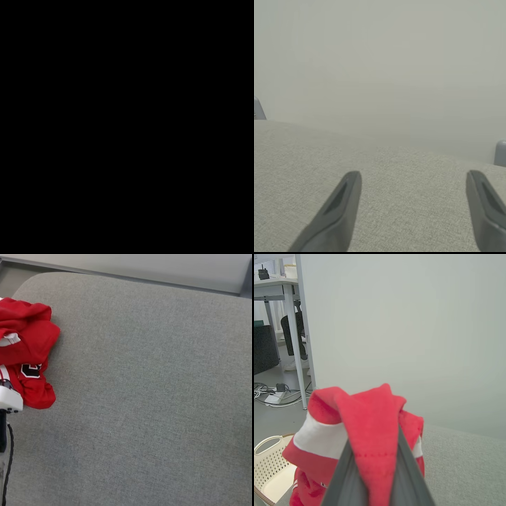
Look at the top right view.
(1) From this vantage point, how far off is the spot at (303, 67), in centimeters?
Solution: 89.2 cm.
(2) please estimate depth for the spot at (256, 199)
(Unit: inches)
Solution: 12.0 in.
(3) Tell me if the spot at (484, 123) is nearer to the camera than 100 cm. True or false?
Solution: True.
